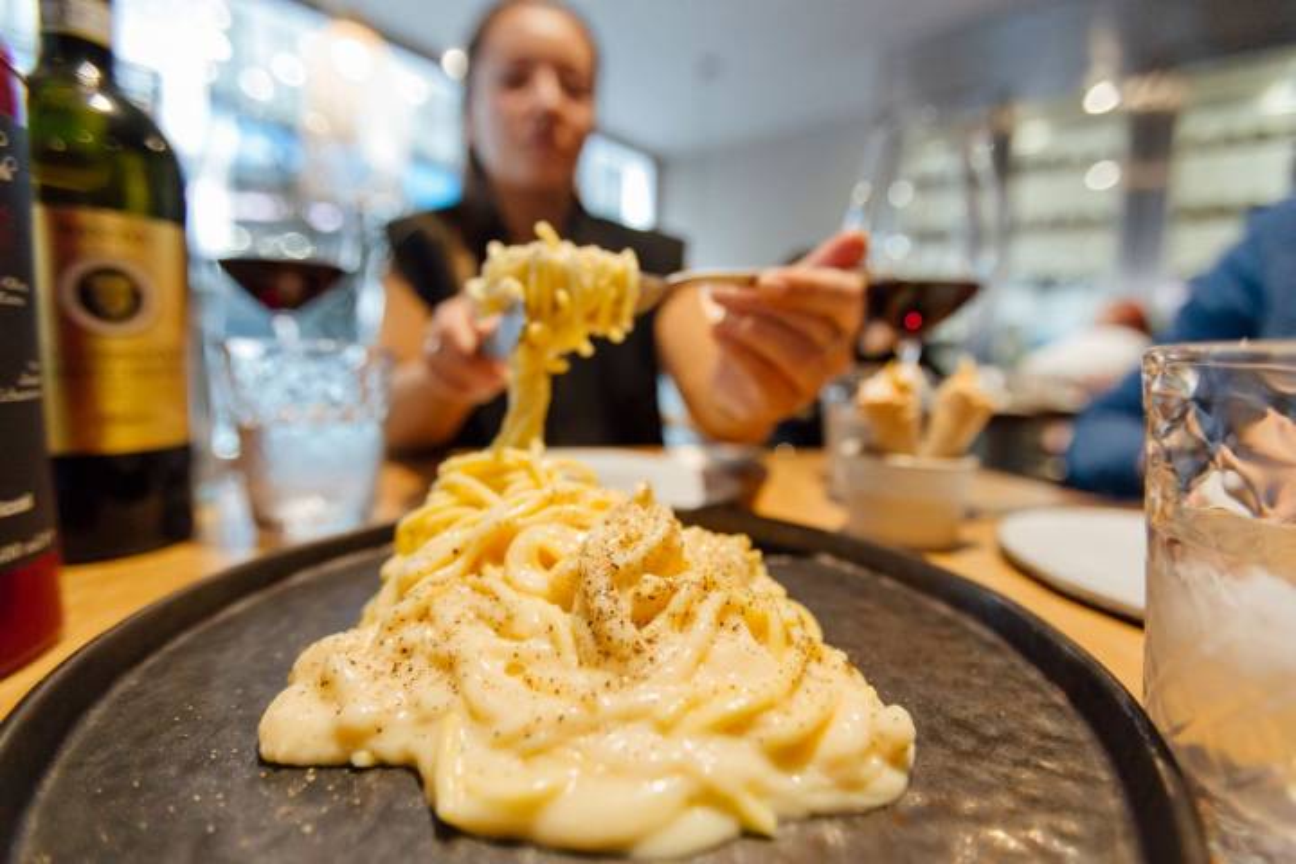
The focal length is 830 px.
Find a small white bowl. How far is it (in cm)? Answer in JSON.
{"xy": [906, 499], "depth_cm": 40.6}
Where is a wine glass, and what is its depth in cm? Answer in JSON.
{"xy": [922, 222], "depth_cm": 52.5}
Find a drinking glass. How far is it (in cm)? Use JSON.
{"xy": [308, 431], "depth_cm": 42.0}
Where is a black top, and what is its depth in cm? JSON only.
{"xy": [589, 380], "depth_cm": 83.7}
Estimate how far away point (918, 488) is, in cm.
40.3
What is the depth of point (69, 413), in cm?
34.0
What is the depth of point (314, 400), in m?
0.42
